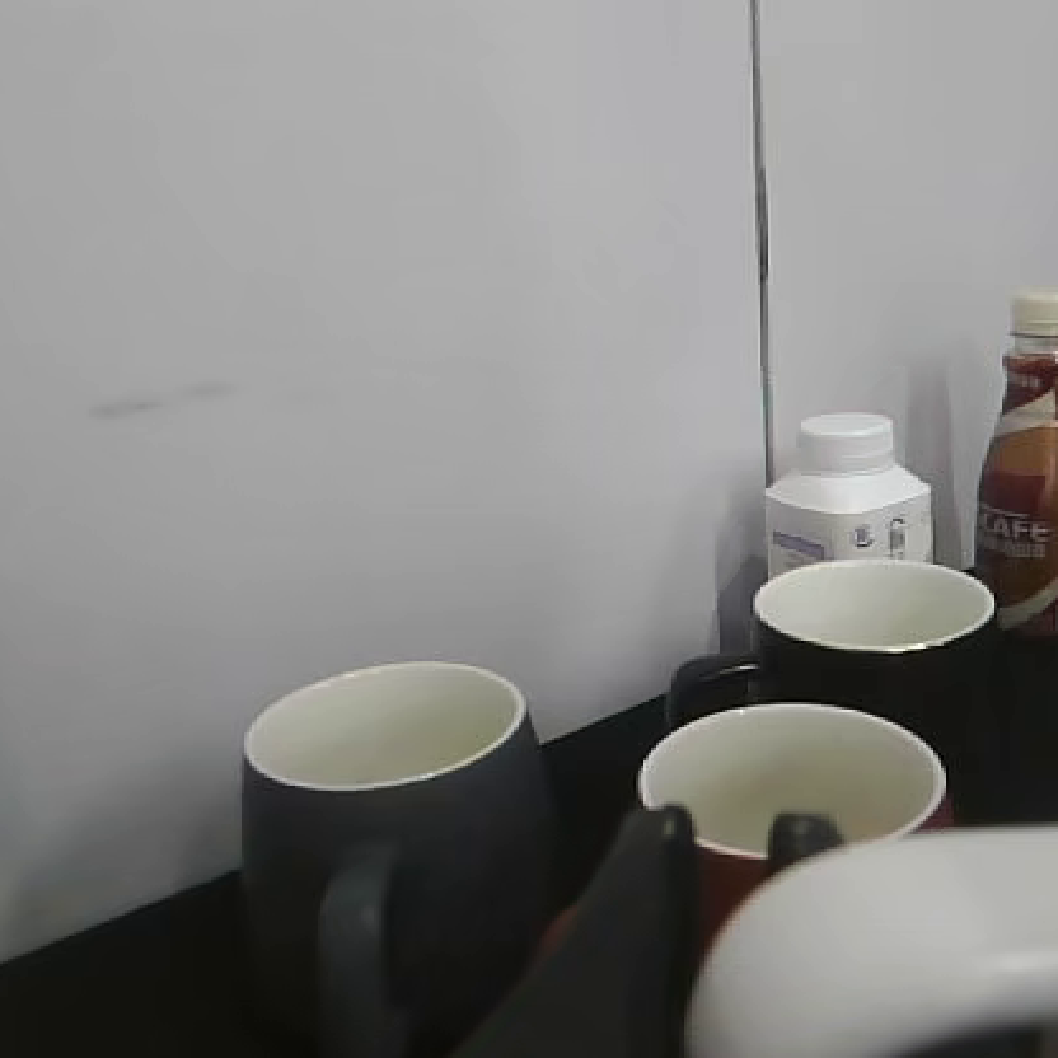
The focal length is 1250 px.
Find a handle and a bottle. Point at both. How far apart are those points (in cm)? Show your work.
Handle: at (362, 1023), depth ~ 29.5 cm
Bottle: at (1041, 497), depth ~ 56.5 cm
Offset across the image ~ 27.2 cm
Depth offset = 56.5 - 29.5 = 27.0 cm
Distance = sqrt(offset across the image**2 + depth offset**2) = sqrt(27.2**2 + 27.0**2) = 38.3 cm
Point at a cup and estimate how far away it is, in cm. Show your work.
Position in the image: (398, 807)
Edges: (244, 900), (549, 861)
Size in pixels = sqrt((549 - 244)**2 + (900 - 861)**2) = 307 px
Actual size ~ 8.2 cm
Distance from the camera = focal length * actual size / size in pixels = 1250 * 8.2 / 307 = 33.4 cm
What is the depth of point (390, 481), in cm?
44.5
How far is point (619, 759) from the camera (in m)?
0.496
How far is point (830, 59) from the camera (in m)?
0.540
